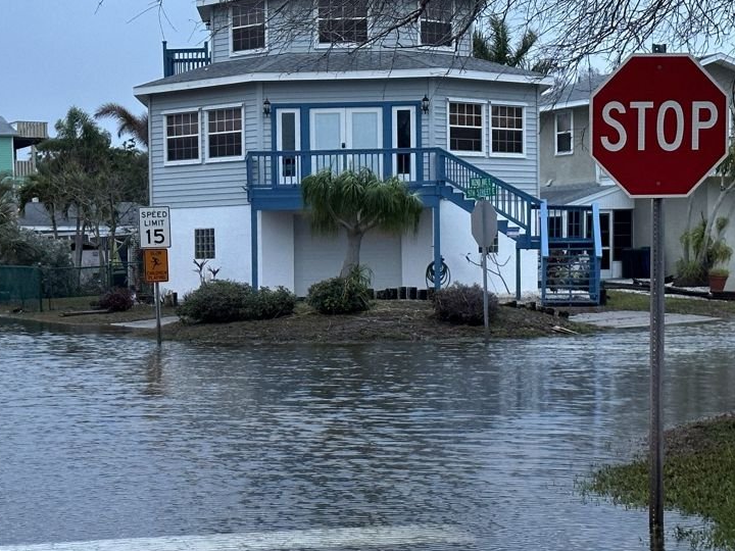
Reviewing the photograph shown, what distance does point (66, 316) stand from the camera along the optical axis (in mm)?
37499

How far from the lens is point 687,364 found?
21272 millimetres

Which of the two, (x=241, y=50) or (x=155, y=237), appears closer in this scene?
(x=155, y=237)

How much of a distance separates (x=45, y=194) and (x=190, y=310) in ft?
119

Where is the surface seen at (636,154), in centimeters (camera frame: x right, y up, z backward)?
(149, 67, -807)

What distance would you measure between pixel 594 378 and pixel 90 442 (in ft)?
27.2

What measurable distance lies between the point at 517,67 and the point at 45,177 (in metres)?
31.6

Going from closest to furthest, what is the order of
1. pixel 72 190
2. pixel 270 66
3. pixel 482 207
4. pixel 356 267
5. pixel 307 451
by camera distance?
pixel 307 451
pixel 482 207
pixel 356 267
pixel 270 66
pixel 72 190

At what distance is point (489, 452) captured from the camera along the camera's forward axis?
40.6 ft

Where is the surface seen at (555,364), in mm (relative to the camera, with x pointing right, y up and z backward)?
(2775, -1323, -21320)

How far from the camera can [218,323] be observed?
96.4 feet

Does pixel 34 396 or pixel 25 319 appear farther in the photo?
pixel 25 319

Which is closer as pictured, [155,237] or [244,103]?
[155,237]

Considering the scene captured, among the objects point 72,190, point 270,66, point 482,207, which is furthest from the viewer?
point 72,190

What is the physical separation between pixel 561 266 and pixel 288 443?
22.9 metres

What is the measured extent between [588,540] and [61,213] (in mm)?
70532

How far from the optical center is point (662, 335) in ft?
26.1

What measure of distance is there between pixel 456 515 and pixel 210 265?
28.3 metres

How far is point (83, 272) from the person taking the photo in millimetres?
49566

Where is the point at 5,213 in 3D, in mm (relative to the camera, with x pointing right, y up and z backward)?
(-12317, 2114, -47895)

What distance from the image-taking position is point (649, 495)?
8965 mm

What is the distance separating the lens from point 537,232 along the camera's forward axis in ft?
118

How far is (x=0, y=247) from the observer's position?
155ft
